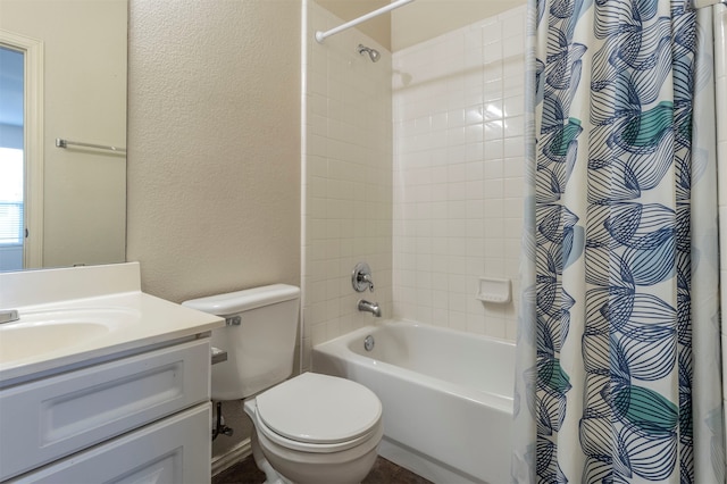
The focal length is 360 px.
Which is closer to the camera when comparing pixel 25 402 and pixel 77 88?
pixel 25 402

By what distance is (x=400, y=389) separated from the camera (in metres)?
1.44

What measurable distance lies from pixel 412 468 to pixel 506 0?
2.26m

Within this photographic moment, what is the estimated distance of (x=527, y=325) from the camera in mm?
1062

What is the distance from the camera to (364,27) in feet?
6.77

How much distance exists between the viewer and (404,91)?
7.27ft

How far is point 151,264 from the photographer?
48.3 inches

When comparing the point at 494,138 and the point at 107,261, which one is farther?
the point at 494,138

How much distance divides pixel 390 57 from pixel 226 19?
1134 millimetres

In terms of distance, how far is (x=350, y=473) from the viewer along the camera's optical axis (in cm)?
104

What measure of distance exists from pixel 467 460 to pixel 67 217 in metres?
1.52

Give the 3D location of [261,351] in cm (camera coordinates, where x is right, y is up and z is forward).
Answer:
(-38, -41, 134)

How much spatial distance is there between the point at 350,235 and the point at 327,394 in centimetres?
92

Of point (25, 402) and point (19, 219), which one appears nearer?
point (25, 402)

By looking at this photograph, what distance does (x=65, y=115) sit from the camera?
1.04 meters

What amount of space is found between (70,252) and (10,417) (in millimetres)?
609

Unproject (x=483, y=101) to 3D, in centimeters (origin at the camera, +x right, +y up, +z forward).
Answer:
(63, 74, 191)

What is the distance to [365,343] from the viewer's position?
6.29 ft

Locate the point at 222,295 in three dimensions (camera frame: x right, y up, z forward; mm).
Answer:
(-525, -200, 1341)

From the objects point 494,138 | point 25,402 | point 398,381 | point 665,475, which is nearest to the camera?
point 25,402

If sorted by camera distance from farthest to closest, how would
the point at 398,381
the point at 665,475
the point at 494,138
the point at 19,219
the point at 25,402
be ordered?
1. the point at 494,138
2. the point at 398,381
3. the point at 19,219
4. the point at 665,475
5. the point at 25,402

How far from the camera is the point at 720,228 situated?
801 millimetres

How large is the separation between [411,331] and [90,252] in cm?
158
